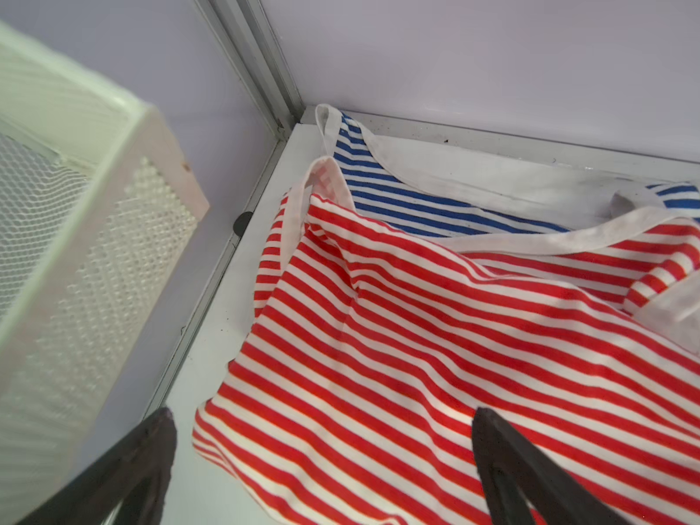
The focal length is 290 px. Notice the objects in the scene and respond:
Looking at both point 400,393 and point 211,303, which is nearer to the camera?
point 400,393

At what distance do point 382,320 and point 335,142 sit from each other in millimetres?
154

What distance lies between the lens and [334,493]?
0.149m

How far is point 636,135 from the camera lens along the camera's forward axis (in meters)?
0.201

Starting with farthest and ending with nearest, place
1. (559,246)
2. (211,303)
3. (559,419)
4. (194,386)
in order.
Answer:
(211,303), (194,386), (559,246), (559,419)

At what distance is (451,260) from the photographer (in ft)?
0.567

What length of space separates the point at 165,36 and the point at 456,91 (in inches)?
8.33

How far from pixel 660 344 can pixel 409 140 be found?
199 millimetres

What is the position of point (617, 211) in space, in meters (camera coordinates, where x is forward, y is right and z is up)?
(0.199, 0.169, 0.031)

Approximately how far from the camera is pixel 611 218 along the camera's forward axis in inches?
8.07

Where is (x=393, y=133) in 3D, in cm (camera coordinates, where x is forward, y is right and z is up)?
(26.3, 3.7, 10.7)

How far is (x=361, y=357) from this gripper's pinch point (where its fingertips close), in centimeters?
7.9

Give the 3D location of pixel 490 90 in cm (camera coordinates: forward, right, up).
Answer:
(21.2, 9.8, 11.3)

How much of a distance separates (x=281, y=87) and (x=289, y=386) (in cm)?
25.4

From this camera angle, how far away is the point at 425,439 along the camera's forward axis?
155 millimetres

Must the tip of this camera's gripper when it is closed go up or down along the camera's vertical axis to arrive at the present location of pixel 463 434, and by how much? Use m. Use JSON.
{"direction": "down", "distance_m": 0.034}

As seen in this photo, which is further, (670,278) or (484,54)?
(484,54)

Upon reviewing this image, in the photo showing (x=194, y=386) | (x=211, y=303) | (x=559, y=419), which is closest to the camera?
(x=559, y=419)

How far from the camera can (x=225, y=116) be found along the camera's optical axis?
253 millimetres

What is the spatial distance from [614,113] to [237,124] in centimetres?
28.1

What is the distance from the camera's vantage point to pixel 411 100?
247 mm

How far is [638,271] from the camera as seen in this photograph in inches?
7.10

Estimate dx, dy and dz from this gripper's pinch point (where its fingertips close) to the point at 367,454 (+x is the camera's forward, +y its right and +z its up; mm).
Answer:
(58, 15, -43)

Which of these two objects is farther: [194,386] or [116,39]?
[194,386]

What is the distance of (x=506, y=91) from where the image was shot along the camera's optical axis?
0.209 metres

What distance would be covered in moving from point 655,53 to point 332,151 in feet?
0.641

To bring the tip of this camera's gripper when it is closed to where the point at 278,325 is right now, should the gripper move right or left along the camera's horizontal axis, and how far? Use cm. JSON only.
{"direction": "left", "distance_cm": 3.6}
